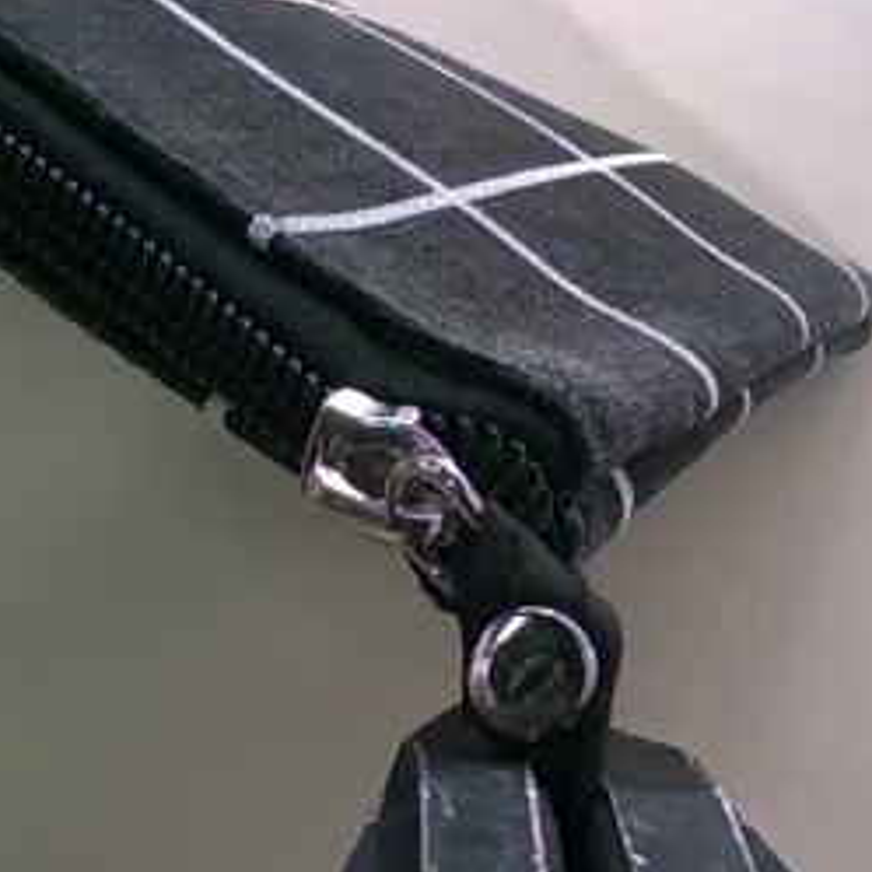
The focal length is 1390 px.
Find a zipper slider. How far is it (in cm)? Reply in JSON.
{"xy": [376, 464], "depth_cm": 9.0}
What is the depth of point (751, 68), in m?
0.222
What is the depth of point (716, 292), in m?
0.147
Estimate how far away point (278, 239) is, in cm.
9.8
